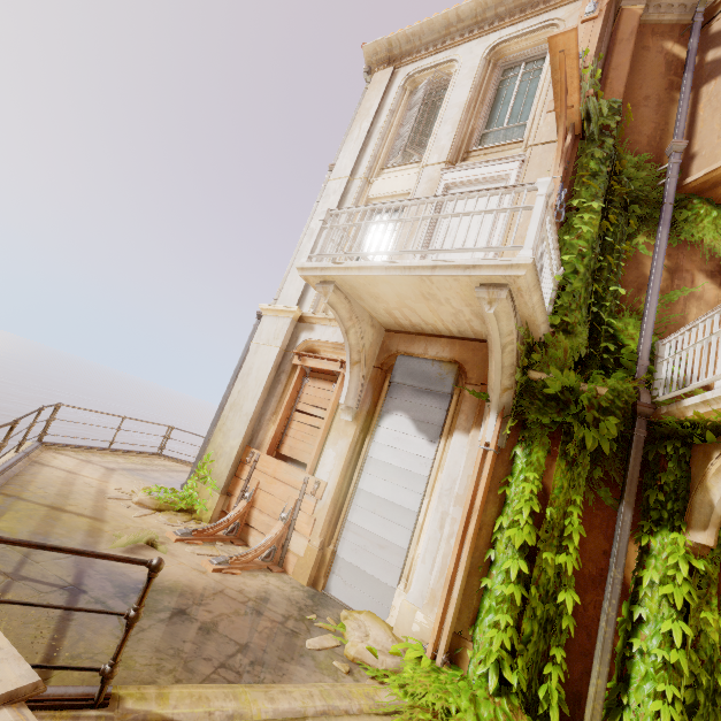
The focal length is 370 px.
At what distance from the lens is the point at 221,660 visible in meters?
3.51

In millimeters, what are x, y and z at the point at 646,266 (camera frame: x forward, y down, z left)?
(5842, -1494, -4531)

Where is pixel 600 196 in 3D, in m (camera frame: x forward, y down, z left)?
(5.97, -2.66, -3.89)

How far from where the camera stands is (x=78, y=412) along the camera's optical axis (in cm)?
7586

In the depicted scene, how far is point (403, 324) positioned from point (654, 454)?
158 inches

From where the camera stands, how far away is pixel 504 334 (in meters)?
4.67

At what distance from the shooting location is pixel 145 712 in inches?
103

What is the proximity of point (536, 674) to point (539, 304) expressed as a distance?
4350 millimetres

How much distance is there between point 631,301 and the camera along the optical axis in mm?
5723

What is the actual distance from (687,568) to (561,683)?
2033 mm

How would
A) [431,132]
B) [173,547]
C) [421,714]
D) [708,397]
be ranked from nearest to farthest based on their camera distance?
[421,714] < [708,397] < [173,547] < [431,132]

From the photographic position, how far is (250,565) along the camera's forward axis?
5805 millimetres

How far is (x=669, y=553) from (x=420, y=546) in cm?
298

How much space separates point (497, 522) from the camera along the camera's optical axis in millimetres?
4752

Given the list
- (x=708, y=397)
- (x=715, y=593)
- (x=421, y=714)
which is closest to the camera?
(x=421, y=714)

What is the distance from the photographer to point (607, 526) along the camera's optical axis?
4867mm

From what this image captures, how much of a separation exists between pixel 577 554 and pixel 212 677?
13.8 feet

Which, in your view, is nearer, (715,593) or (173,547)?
(715,593)

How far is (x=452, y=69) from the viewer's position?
30.5 feet

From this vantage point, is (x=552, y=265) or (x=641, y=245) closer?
(x=552, y=265)

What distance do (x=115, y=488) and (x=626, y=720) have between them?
860cm

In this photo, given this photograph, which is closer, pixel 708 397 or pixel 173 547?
pixel 708 397

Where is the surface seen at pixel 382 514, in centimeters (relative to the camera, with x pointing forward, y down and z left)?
(593, 248, -35)
